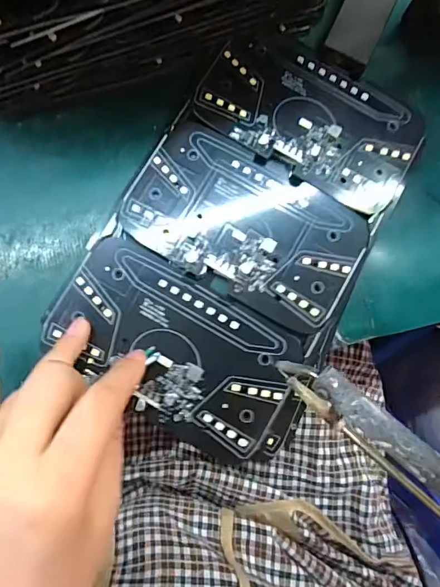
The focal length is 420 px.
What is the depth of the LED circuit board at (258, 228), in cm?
23.7
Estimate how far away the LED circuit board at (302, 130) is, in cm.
25.1
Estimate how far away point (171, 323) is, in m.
0.226
